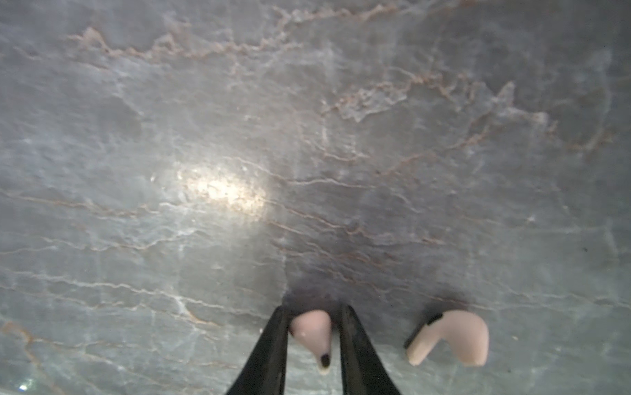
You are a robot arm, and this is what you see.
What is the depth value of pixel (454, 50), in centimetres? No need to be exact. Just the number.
6
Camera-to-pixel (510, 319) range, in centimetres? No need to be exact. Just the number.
10
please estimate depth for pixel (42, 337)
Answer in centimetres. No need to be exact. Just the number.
11
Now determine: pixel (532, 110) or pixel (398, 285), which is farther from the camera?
pixel (398, 285)
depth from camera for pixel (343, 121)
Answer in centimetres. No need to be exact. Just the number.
7
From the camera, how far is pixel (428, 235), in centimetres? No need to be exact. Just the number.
8
